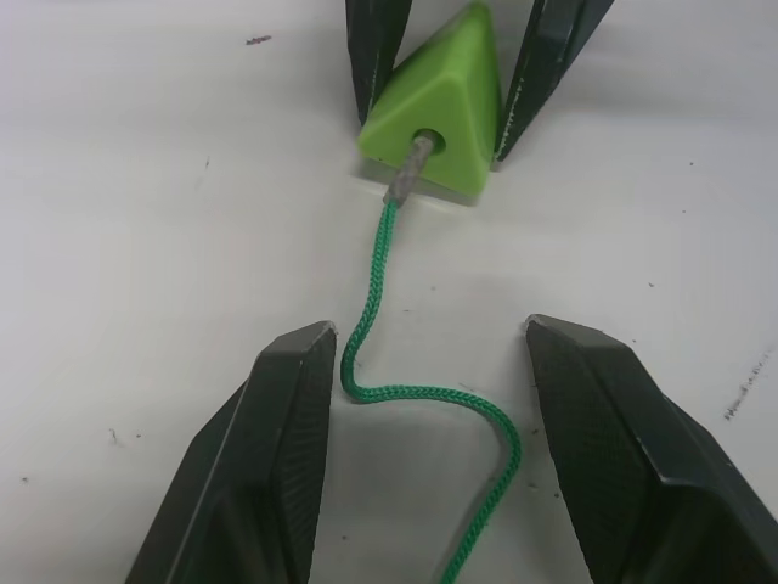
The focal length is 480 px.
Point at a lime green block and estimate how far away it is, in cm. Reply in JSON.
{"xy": [444, 90], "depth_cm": 9.4}
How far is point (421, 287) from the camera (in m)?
0.108
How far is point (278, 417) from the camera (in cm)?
6.3
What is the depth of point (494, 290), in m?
0.107
